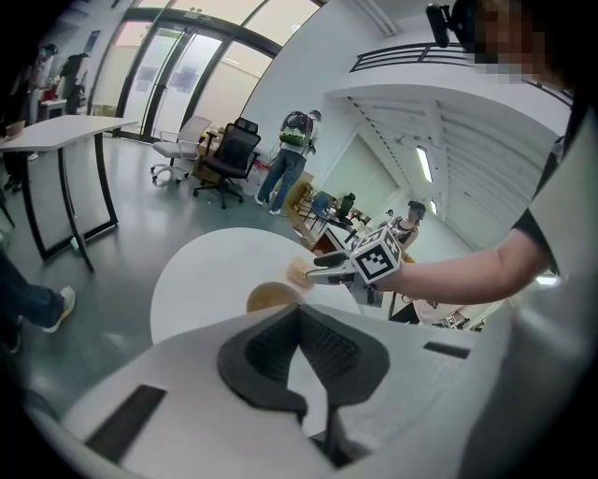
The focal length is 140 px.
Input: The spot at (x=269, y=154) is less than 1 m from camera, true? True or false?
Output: false
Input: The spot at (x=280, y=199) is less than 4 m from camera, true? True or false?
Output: true
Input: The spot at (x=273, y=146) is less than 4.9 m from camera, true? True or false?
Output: true
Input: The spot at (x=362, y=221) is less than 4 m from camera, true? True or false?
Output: false
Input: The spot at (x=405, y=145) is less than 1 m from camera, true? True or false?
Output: false
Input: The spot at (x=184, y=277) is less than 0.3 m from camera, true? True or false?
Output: true
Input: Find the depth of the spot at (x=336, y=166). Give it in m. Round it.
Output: roughly 3.4 m
